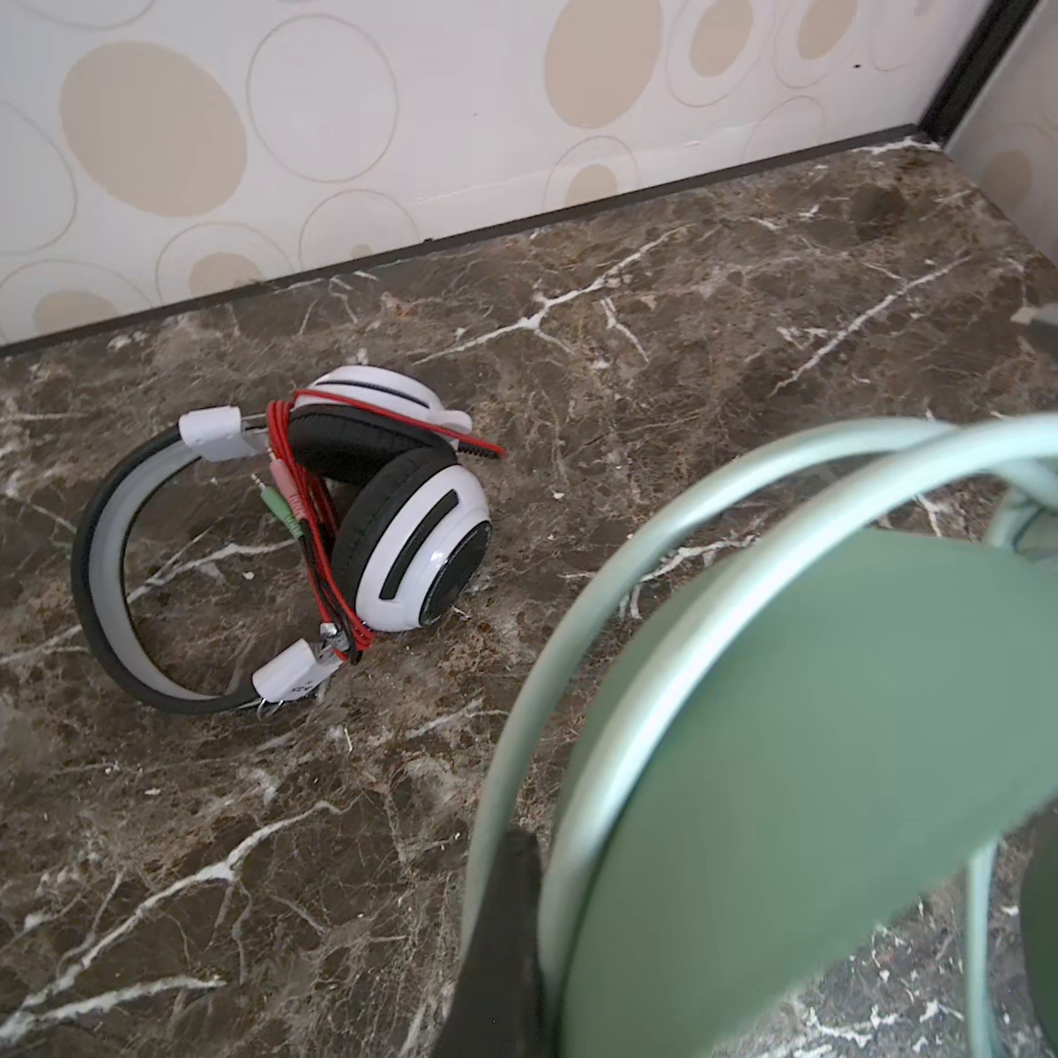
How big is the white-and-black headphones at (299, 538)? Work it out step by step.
Real span: about 22.7 cm
Edges: (76, 605), (479, 485)
Span in pixels = sqrt((479 - 76)^2 + (605 - 485)^2) = 420 px
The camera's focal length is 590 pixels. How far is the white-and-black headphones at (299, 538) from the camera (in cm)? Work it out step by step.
Distance from the camera = focal length * real span / span in pixels = 590 * 22.7 / 420 = 31.9 cm
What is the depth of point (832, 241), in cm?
54.7
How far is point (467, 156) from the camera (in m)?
0.49
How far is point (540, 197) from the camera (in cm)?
55.1
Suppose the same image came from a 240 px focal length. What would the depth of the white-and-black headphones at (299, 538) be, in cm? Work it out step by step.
Distance from the camera = focal length * real span / span in pixels = 240 * 22.7 / 420 = 13.0 cm
